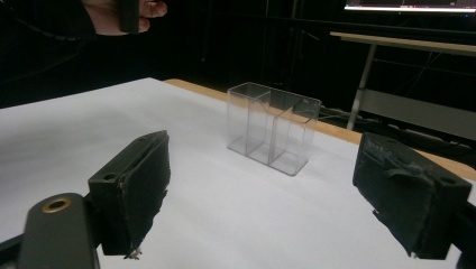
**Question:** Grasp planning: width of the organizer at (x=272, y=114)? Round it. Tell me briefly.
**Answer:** For the organizer at (x=272, y=114), the width is 13 centimetres.

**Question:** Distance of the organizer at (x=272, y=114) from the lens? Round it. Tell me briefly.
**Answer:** The distance from the camera to the organizer at (x=272, y=114) is 33 centimetres.

